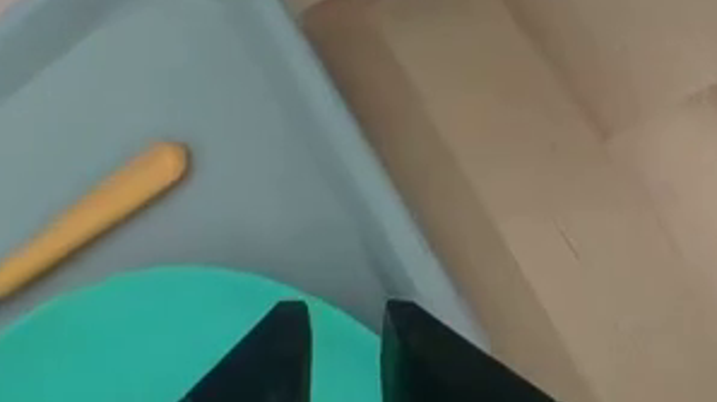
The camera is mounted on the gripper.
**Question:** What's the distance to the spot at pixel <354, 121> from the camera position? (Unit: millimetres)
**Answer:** 297

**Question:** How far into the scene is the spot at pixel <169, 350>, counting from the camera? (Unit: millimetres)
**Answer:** 293

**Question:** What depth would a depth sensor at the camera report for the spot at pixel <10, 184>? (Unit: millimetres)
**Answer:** 347

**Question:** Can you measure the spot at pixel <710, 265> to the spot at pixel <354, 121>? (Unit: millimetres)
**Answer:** 130

